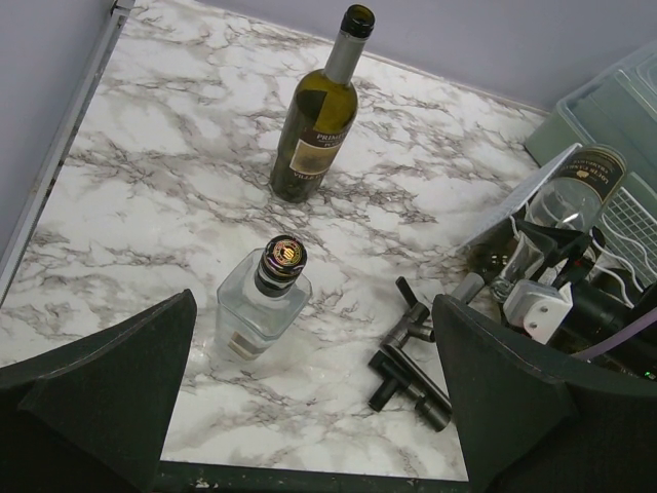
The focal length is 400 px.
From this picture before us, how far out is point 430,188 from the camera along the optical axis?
69.0 centimetres

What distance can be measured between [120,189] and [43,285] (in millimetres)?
149

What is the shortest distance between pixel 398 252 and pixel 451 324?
499 millimetres

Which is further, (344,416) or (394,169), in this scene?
(394,169)

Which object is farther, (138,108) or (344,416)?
(138,108)

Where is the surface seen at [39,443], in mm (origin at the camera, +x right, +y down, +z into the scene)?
(-52, 34, 70)

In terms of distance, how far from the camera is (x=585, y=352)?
0.41 m

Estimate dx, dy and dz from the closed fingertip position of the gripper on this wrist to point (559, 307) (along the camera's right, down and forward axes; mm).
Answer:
(221, 34, 227)

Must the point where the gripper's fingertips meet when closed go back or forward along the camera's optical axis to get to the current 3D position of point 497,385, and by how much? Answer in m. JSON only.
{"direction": "back", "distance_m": 0.056}

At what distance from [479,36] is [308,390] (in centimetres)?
68.6

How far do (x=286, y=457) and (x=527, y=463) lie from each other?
449 mm

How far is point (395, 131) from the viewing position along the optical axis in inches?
28.15

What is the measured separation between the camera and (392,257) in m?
0.62

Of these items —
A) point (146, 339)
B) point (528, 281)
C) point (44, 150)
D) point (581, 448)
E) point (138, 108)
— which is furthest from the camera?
point (138, 108)

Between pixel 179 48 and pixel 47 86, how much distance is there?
8.13 inches

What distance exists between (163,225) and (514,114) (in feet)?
2.38

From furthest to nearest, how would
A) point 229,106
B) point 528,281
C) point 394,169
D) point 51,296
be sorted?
point 394,169, point 229,106, point 51,296, point 528,281

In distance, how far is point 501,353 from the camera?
90 mm

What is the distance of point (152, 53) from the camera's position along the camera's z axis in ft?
2.05

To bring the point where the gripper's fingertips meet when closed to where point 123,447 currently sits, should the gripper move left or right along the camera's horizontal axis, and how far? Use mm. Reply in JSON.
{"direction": "left", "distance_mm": 45}

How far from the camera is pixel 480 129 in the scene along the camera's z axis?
0.79 metres

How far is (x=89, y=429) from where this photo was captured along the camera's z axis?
0.09 meters

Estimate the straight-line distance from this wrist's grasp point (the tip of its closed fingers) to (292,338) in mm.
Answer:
389

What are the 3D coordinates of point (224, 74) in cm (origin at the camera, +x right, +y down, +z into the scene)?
(-17.5, -28.8, 65.0)

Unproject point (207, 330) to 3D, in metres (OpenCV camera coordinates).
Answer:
(-0.154, 0.097, 0.497)

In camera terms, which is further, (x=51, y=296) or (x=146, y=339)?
(x=51, y=296)

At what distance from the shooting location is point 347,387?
1.710 feet
